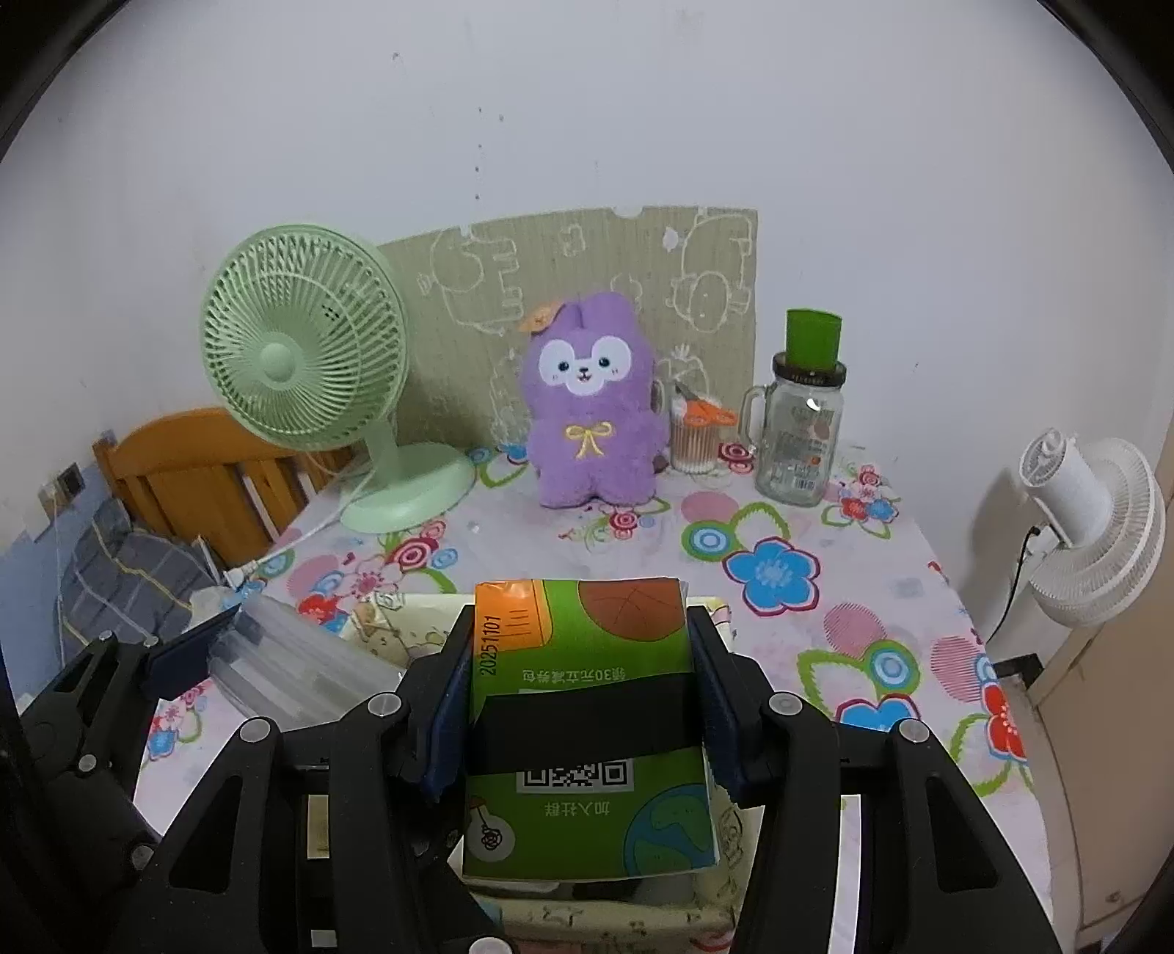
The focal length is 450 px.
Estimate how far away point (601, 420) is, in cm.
41.2
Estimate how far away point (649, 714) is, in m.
0.088
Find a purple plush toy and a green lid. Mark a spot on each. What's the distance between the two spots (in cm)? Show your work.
Purple plush toy: at (596, 435), depth ~ 41.4 cm
Green lid: at (813, 332), depth ~ 33.2 cm
Gap in the image plane ~ 20.2 cm
Depth gap = 41.4 - 33.2 = 8.2 cm
Distance = sqrt(gap in the image plane**2 + depth gap**2) = sqrt(20.2**2 + 8.2**2) = 21.8 cm
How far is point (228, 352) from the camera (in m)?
0.294
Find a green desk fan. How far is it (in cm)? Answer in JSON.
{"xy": [303, 336], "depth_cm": 28.8}
